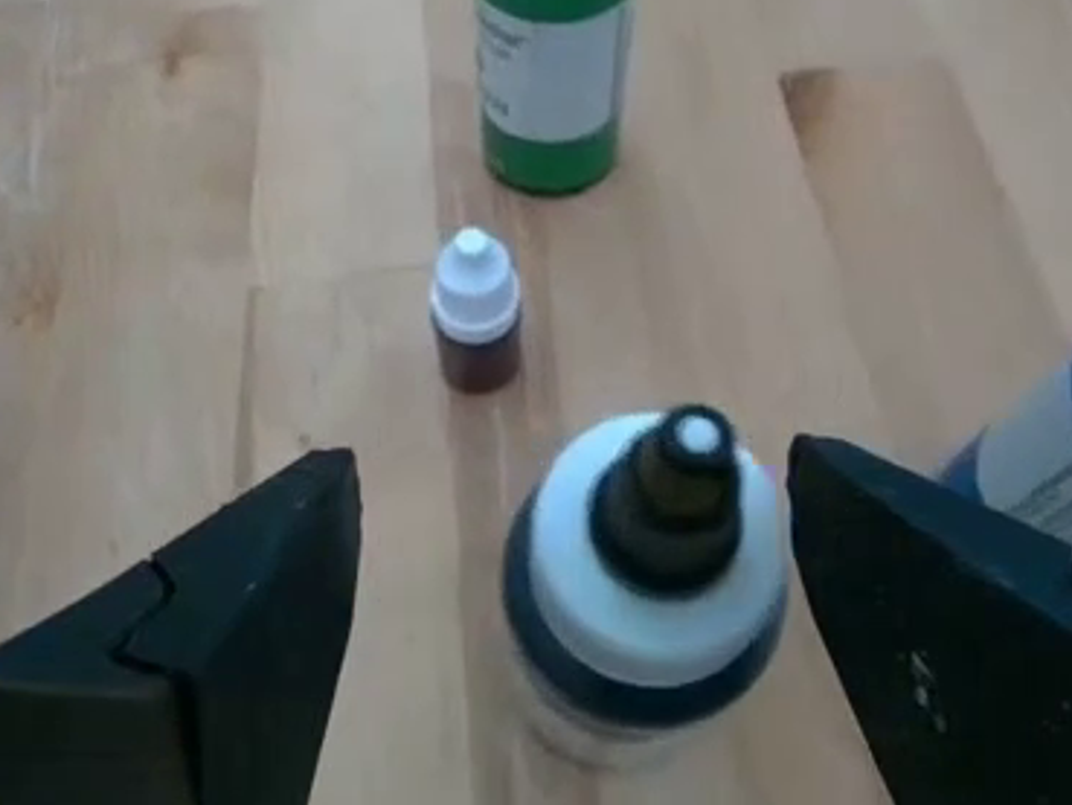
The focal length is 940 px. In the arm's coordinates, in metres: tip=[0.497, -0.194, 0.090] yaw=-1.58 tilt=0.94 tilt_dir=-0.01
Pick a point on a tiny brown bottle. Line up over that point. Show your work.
Tiny brown bottle: pixel (474, 312)
Going straight down, the gripper lands at: (567, 465)
Offset right in the image: about -0.011 m
Offset up in the image: about 0.054 m
Image right, in the arm's axes = (cos(yaw), sin(yaw)) = (cos(-1.58), sin(-1.58)) = (-0.009, -1.000)
Image up, in the arm's axes = (-sin(yaw), cos(yaw)) = (1.000, -0.009)
Move = offset right * image right + offset up * image up = -0.011 * (-0.009, -1.000) + 0.054 * (1.000, -0.009) = (0.054, 0.011) m
Target = tip + move = (0.497, -0.194) + (0.054, 0.011) = (0.551, -0.183) m
Distance to move = sqrt(0.054^2 + 0.011^2) = 0.055 m
Lined up before the move (within 0.02 m)? 0.055 >= 0.02, so no
